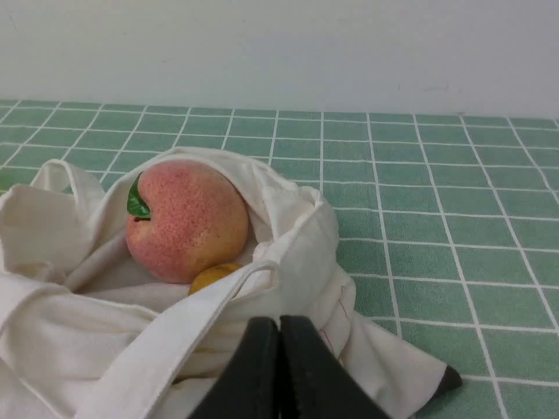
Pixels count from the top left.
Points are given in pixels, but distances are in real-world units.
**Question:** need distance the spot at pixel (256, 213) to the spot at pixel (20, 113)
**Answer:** Somewhere around 345 mm.

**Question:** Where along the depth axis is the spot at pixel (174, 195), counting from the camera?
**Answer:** Roughly 304 mm.

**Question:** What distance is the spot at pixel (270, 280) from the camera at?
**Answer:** Estimated at 244 mm.

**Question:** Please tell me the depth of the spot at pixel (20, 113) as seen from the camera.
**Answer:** Roughly 543 mm from the viewpoint.

